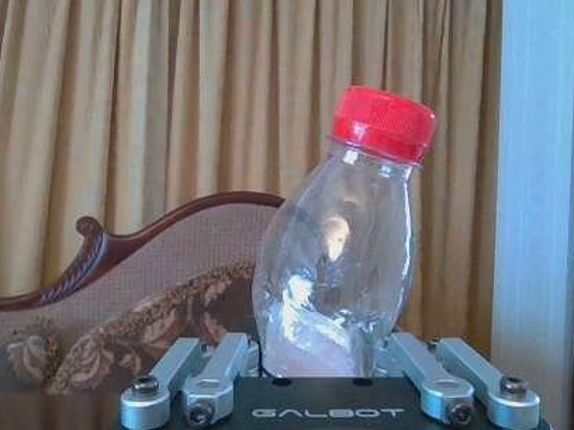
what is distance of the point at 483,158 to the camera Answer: ~2.65 m
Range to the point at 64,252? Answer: ~2.21 m
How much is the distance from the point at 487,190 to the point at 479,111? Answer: ~0.38 m
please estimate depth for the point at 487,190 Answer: ~2.65 m
